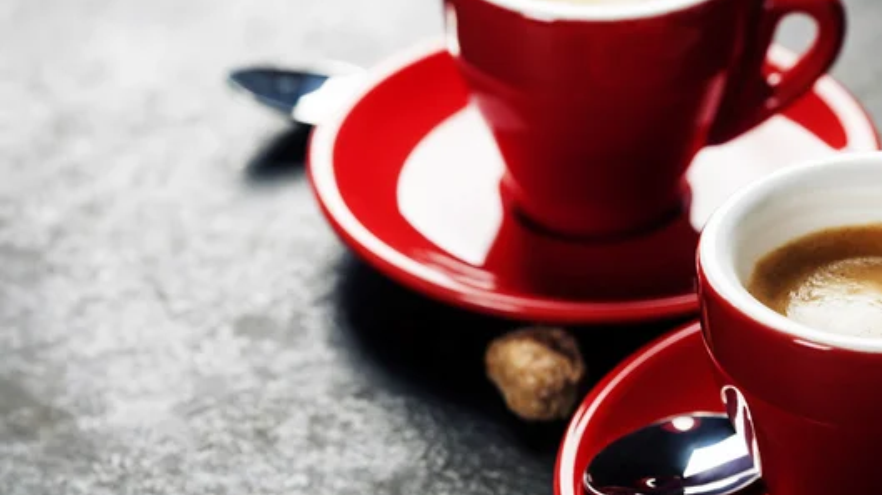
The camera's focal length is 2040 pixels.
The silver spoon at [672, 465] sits 35.9 centimeters from the camera.
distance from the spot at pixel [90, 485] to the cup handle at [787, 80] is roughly 16.7 centimeters
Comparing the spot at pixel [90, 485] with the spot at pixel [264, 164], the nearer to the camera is the spot at pixel [90, 485].
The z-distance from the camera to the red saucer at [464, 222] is 43.4 centimeters.
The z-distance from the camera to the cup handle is 43.2 centimeters.
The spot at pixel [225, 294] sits 43.2 centimeters from the camera.
